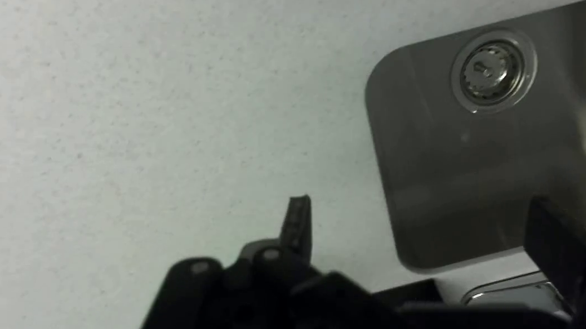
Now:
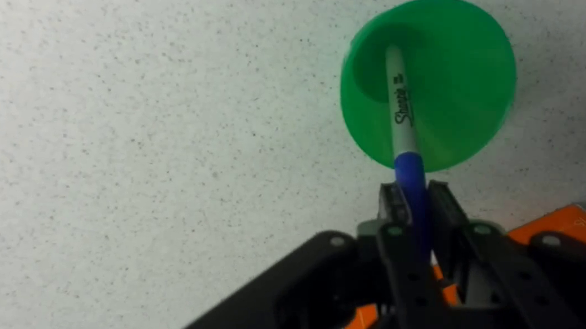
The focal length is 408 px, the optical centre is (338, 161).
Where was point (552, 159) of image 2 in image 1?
hidden
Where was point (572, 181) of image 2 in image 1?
hidden
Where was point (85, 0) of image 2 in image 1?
[31, 200]
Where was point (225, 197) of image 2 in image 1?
[107, 304]
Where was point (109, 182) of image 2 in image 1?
[30, 289]
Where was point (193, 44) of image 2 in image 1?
[96, 227]
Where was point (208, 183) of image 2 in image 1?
[96, 296]
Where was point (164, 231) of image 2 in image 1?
[63, 318]
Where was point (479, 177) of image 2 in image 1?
hidden
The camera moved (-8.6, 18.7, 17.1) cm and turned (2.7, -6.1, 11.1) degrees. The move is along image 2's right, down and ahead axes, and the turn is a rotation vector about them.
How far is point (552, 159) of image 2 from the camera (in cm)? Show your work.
In image 1: hidden, so can't triangulate
Depth by eye ≈ 28.9 cm
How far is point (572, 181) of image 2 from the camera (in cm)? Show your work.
In image 1: hidden, so can't triangulate
Depth by eye ≈ 29.8 cm
